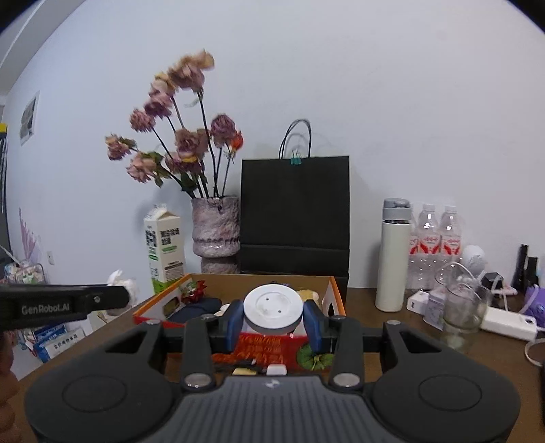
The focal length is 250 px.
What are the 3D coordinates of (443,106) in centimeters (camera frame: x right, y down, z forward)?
(44.4, -36.2, 48.0)

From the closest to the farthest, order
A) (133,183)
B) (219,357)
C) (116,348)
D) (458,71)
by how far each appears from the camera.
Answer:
(116,348) < (219,357) < (458,71) < (133,183)

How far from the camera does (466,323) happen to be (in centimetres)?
29.6

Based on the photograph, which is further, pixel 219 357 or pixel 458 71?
pixel 458 71

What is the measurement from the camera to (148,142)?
72.9 centimetres

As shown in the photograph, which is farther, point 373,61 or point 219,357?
point 373,61

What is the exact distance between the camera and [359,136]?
567 mm

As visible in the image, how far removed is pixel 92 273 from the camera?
0.97 meters

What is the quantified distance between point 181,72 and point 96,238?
0.87 meters

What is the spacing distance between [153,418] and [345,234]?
513 mm

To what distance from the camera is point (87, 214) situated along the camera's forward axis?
2.951 ft

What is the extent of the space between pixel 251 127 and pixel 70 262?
1.16 m

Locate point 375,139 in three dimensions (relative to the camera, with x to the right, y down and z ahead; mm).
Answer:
(252, -263, 558)

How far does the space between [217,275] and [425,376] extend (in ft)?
1.75

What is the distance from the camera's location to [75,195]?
0.90m

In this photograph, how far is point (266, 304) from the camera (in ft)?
0.44

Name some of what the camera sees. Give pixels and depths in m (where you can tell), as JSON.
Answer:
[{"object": "power bank", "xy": [509, 322]}, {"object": "tissue", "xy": [123, 283]}, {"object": "glass", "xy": [465, 307]}, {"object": "white thermos", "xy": [393, 259], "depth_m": 0.469}]

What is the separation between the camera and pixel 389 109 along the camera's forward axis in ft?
1.73
